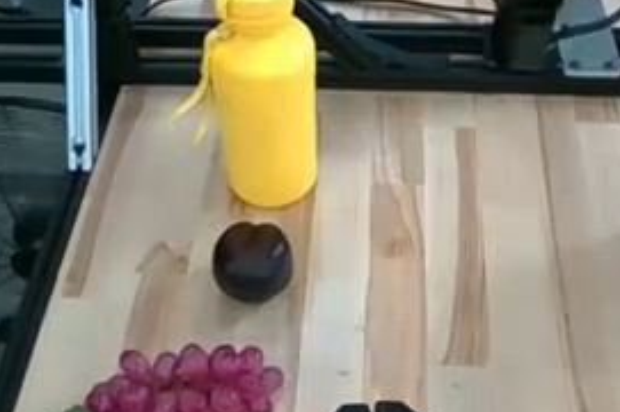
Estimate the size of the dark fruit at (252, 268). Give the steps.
Actual size ≈ 5.4 cm
Edge pixels: (252, 225), (252, 303)
Size in the image = 303 − 225 = 78 px
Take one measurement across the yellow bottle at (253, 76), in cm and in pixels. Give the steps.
Actual size ≈ 7.5 cm
Edge pixels: (203, 78), (313, 75)
Size in the image = √((313 − 203)² + (78 − 75)²) = 110 px
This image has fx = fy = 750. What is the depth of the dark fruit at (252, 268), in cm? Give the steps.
Distance = focal length × actual size ÷ size in the image = 750 × 5.4 ÷ 78 = 51.9 cm
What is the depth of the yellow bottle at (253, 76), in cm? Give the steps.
Distance = focal length × actual size ÷ size in the image = 750 × 7.5 ÷ 110 = 51.1 cm
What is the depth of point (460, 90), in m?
0.666
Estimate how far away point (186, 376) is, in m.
0.463
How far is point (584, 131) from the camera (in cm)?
63.3
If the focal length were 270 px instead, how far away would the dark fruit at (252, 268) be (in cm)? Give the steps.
Distance = focal length × actual size ÷ size in the image = 270 × 5.4 ÷ 78 = 18.7 cm
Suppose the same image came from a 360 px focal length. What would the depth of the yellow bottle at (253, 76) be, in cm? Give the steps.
Distance = focal length × actual size ÷ size in the image = 360 × 7.5 ÷ 110 = 24.5 cm
